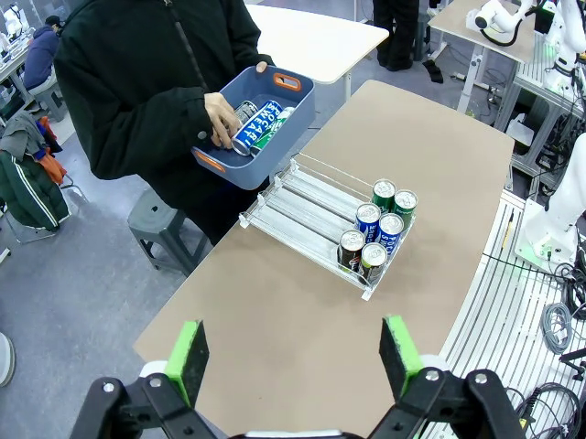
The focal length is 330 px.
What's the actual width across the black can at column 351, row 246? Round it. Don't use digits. five centimetres
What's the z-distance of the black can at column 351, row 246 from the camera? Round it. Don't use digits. sixty-six centimetres
